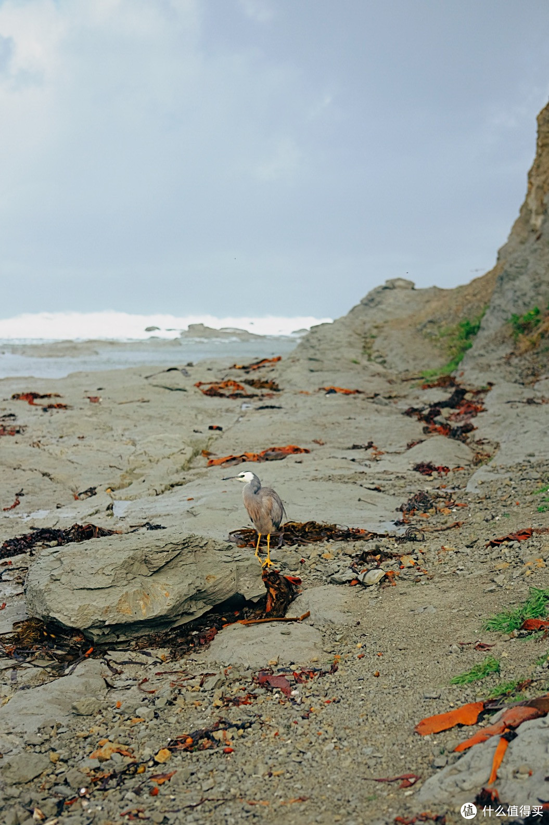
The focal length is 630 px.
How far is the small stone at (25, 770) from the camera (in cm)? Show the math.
Edge pixels: (0, 773), (49, 762)
Actual span: about 23.9 cm
Span in pixels = sqrt((49 - 0)^2 + (773 - 762)^2) = 50 px
Distance = focal length * actual span / span in pixels = 630 * 23.9 / 50 = 301.1 cm
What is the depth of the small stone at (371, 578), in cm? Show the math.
Edge pixels: (360, 582), (384, 571)
Actual span: about 21.0 cm
Span in pixels = sqrt((384 - 360)^2 + (582 - 571)^2) = 26 px
Distance = focal length * actual span / span in pixels = 630 * 21.0 / 26 = 508.8 cm
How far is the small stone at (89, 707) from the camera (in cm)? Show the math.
Edge pixels: (71, 706), (102, 704)
Actual span: about 17.6 cm
Span in pixels = sqrt((102 - 71)^2 + (706 - 704)^2) = 31 px
Distance = focal length * actual span / span in pixels = 630 * 17.6 / 31 = 357.7 cm
